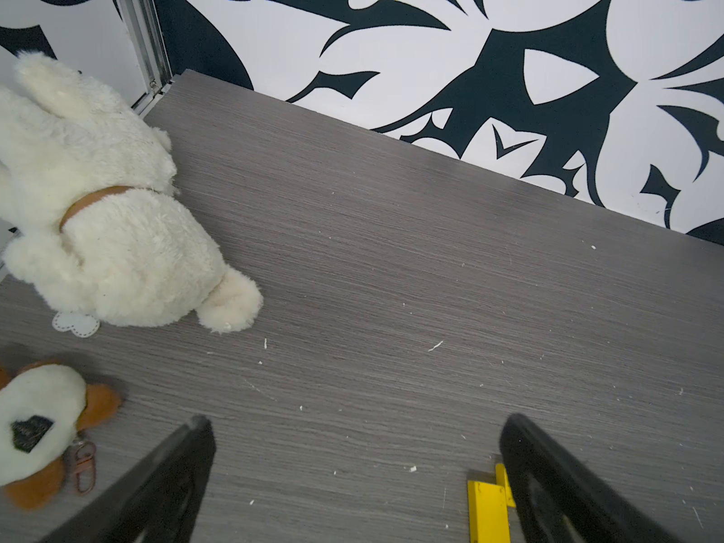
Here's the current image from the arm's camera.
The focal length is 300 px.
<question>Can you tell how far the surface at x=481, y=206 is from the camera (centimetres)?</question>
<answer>51.0</answer>
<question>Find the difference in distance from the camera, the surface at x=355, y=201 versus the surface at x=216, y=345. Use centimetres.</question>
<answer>14.9</answer>
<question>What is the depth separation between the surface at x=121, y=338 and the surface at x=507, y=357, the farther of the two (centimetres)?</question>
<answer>10.3</answer>
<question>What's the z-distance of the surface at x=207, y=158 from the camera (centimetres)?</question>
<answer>40.8</answer>
